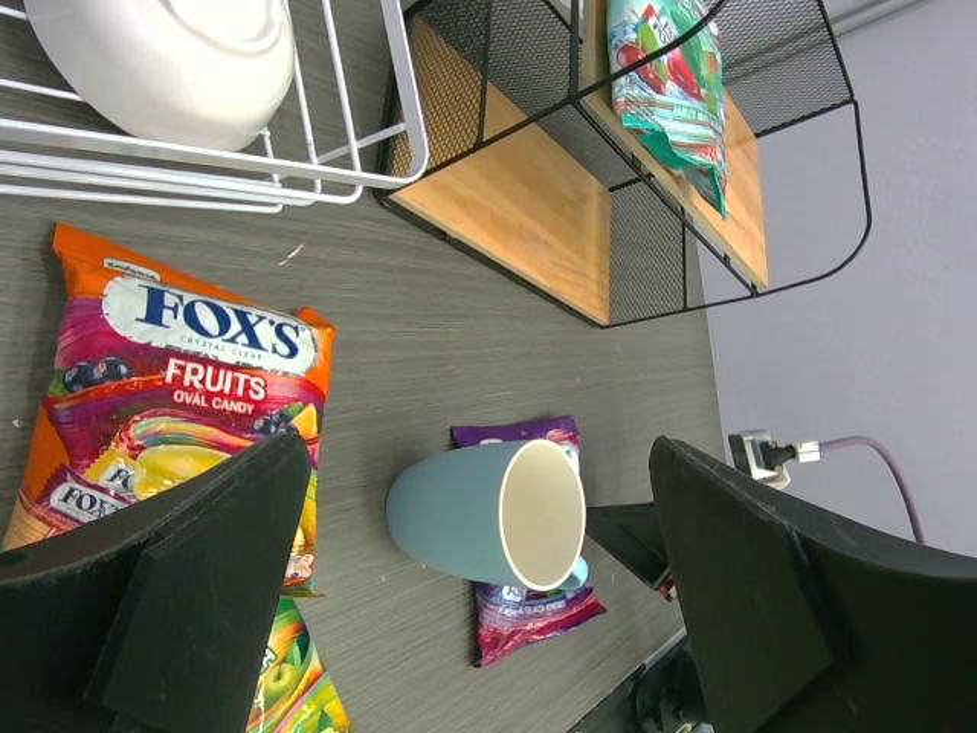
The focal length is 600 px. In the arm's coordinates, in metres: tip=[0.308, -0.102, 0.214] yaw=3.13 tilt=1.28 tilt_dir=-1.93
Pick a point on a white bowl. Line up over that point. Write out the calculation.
White bowl: at (191, 72)
Spot straight below the gripper: (157, 478)
Offset right in the picture ≈ -0.035 m (as if seen from straight overhead; perspective puts the point's pixel right of the landing spot)
Offset up in the picture ≈ 0.158 m
Picture right, in the arm's axes = (cos(yaw), sin(yaw)) = (cos(3.13), sin(3.13)) = (-1.000, 0.012)
Picture up, in the arm's axes = (-sin(yaw), cos(yaw)) = (-0.012, -1.000)
Move = offset right × picture right + offset up × picture up = -0.035 × (-1.000, 0.012) + 0.158 × (-0.012, -1.000) = (0.033, -0.158) m
Goal = tip + move = (0.308, -0.102) + (0.033, -0.158) = (0.341, -0.260) m
Distance to move = √(0.033² + (-0.158)²) = 0.161 m
Lined up to begin with (within 0.02 m)? 0.161 ≥ 0.02, so no
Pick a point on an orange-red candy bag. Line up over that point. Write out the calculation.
Orange-red candy bag: at (177, 373)
Spot straight below the gripper: (157, 478)
Offset right in the picture ≈ -0.010 m (as if seen from straight overhead; perspective puts the point's pixel right of the landing spot)
Offset up in the picture ≈ 0.042 m
Picture right, in the arm's axes = (cos(yaw), sin(yaw)) = (cos(3.13), sin(3.13)) = (-1.000, 0.012)
Picture up, in the arm's axes = (-sin(yaw), cos(yaw)) = (-0.012, -1.000)
Move = offset right × picture right + offset up × picture up = -0.010 × (-1.000, 0.012) + 0.042 × (-0.012, -1.000) = (0.009, -0.042) m
Goal = tip + move = (0.308, -0.102) + (0.009, -0.042) = (0.317, -0.144) m
Distance to move = √(0.009² + (-0.042)²) = 0.043 m
Lined up to begin with (within 0.02 m)? 0.043 ≥ 0.02, so no
